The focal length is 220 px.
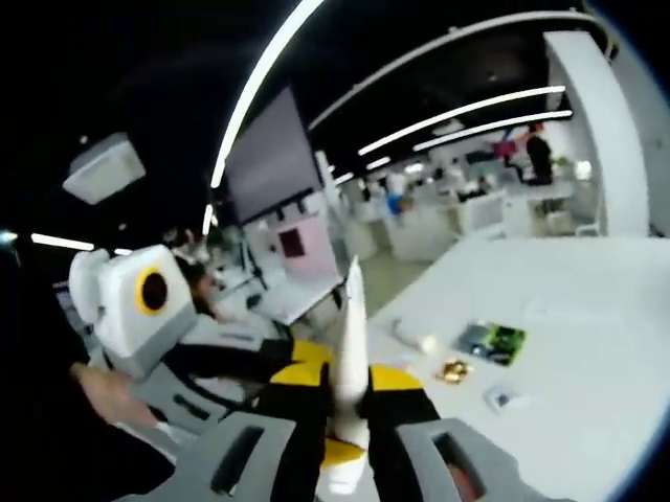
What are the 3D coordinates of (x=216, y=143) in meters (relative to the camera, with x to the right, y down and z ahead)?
(-1.923, -1.735, 2.473)

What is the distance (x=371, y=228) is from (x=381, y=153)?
2535mm

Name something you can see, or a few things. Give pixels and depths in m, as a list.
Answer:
- green packet (489, 339): 0.409 m

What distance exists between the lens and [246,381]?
123mm

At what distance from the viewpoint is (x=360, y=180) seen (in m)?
5.263

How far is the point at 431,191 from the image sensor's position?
154.20 inches

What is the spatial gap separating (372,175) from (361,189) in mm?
538

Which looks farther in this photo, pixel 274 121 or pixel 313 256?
pixel 313 256

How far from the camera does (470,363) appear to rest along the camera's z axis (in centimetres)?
37.6

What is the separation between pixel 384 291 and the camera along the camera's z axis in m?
2.615

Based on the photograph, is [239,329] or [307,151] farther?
[307,151]

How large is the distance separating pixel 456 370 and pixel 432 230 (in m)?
2.547

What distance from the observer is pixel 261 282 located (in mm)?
1494

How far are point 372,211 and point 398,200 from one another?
0.491 meters

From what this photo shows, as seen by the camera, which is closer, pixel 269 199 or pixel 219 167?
pixel 269 199

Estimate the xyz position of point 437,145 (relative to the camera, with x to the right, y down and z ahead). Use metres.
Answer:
(2.083, -2.751, 4.410)

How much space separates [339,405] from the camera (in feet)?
0.268

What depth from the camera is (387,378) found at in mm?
90
